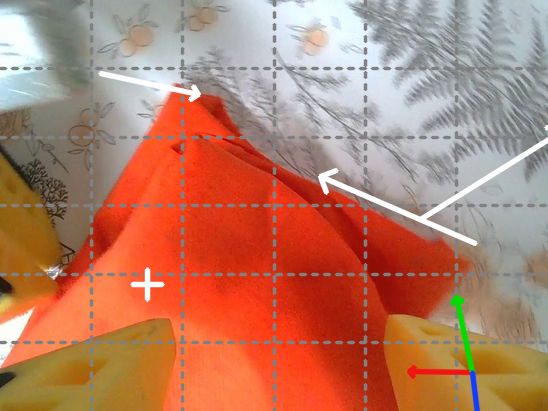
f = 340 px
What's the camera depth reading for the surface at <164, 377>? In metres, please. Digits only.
0.086
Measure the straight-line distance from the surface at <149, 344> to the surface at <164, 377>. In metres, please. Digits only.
0.017
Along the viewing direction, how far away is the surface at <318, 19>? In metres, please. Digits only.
0.184
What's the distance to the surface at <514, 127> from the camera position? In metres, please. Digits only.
0.190
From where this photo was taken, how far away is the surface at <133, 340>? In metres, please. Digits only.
0.077
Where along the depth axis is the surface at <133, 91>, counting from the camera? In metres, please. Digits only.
0.174
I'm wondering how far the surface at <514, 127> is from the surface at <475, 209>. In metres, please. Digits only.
0.054
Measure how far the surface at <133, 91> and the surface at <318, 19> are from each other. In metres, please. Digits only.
0.108
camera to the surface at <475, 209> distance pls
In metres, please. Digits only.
0.185
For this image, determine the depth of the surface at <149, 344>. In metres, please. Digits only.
0.076
